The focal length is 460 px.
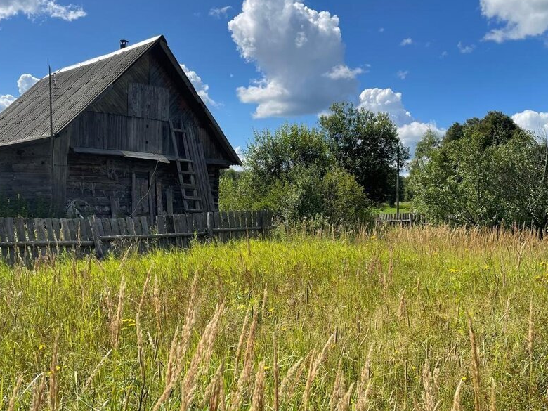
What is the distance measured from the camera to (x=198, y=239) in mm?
11790

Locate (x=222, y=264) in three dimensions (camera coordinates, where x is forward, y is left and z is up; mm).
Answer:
(6434, 718, -821)

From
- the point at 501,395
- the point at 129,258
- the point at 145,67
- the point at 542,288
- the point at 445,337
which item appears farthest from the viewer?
the point at 145,67

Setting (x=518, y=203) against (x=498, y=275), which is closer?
(x=498, y=275)

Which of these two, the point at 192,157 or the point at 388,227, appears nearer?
the point at 388,227

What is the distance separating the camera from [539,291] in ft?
15.3

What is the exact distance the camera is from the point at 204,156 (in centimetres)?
1794

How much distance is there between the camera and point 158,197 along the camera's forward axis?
54.6ft

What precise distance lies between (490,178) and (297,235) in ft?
28.9

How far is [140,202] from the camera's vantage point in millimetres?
16007

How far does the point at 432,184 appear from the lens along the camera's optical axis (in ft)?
59.7

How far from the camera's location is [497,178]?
616 inches

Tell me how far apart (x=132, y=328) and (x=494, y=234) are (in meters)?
7.28

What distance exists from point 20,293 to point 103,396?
1292 mm

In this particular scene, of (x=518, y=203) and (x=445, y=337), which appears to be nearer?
(x=445, y=337)

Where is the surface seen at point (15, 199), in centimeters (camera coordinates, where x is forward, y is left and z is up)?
(1404, 784, 17)

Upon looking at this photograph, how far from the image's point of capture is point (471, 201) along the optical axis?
16.5m

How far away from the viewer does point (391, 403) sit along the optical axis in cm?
229

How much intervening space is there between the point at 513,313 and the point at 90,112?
14.1 meters

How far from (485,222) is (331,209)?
6525mm

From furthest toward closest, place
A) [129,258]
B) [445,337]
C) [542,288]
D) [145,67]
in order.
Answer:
1. [145,67]
2. [129,258]
3. [542,288]
4. [445,337]

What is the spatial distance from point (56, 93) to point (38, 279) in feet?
50.6

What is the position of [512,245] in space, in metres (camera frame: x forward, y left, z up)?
(7.49, -3.84, -0.65)
